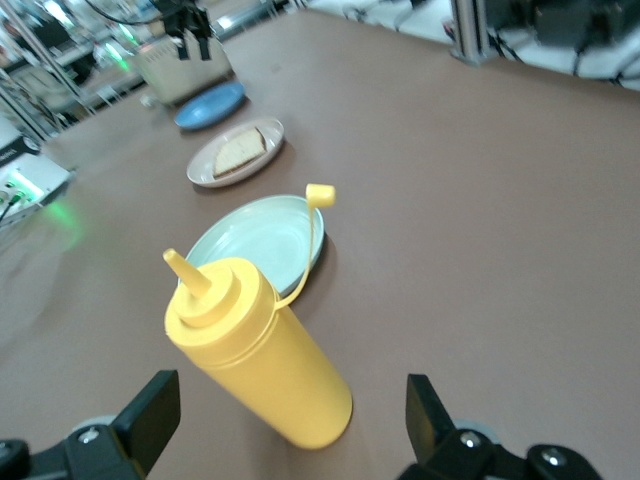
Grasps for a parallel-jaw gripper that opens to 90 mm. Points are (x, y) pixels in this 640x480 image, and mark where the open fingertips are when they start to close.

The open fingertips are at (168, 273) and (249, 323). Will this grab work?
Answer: Yes

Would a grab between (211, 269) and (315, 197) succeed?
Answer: No

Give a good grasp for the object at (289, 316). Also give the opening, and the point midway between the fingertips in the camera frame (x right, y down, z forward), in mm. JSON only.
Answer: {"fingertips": [[158, 340], [252, 252]], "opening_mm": 67, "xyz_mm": [-62, 29, 210]}

